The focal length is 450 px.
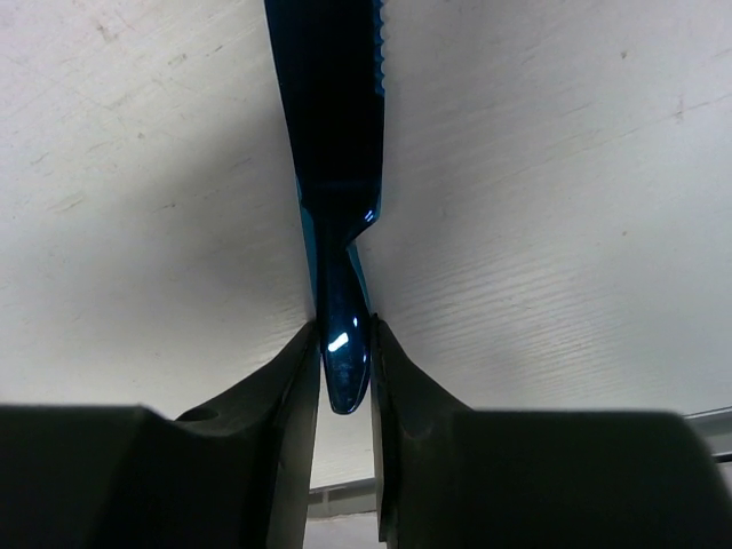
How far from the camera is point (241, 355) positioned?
0.461ft

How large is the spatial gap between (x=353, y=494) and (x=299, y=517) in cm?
19.8

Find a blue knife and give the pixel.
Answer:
[332,137]

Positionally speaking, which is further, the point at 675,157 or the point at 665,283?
the point at 665,283

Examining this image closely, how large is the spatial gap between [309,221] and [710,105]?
0.083 meters

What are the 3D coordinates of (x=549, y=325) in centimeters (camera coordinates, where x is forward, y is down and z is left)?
(13.7, 1.4, -5.6)

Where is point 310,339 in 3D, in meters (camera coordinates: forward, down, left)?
(0.121, 0.016, 0.015)

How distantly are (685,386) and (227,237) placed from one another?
7.08 inches

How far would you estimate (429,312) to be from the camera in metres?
0.129

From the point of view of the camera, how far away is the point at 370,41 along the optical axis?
0.074 meters

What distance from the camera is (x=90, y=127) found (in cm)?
8.2

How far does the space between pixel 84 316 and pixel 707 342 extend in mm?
195

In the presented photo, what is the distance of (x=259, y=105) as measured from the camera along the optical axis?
0.265 feet

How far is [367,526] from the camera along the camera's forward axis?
298 mm

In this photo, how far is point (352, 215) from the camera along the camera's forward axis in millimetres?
102

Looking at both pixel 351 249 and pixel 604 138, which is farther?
pixel 351 249

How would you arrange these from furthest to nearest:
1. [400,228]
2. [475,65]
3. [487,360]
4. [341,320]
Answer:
[487,360] → [341,320] → [400,228] → [475,65]

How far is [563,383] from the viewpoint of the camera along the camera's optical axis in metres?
0.166
